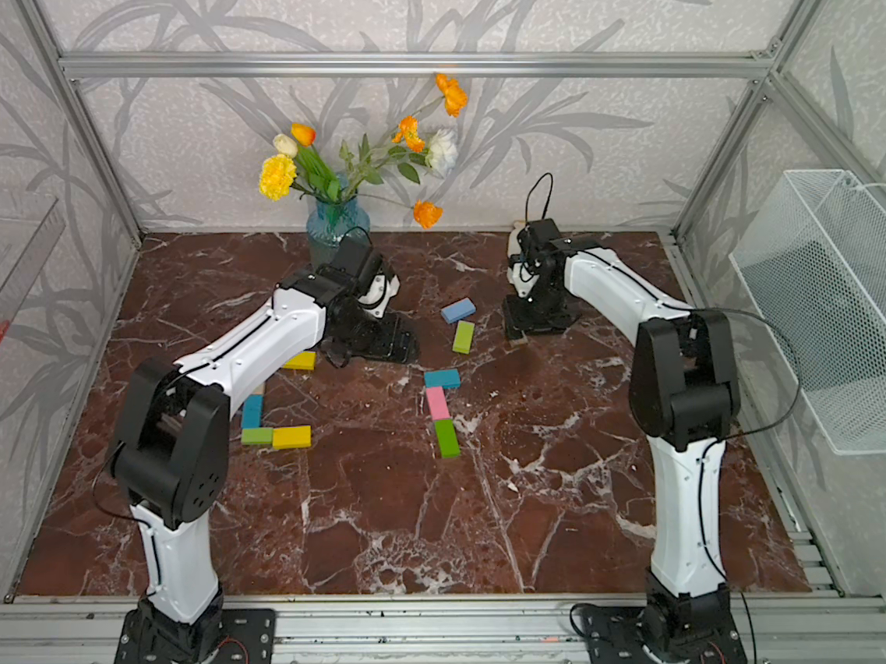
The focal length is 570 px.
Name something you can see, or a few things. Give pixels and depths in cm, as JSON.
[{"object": "pink block", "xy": [439, 406], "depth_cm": 96.2}, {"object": "artificial flower bouquet", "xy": [298, 163], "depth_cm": 100.9}]
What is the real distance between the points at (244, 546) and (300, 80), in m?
0.759
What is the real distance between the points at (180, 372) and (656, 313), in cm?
48.9
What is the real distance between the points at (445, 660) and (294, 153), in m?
0.778
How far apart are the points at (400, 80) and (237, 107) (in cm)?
30.1
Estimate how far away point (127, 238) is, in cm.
124.1
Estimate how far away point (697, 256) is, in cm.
123.8
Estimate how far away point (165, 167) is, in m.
1.144
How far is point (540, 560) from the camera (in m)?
0.819
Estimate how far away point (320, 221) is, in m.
1.059
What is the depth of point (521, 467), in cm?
90.7
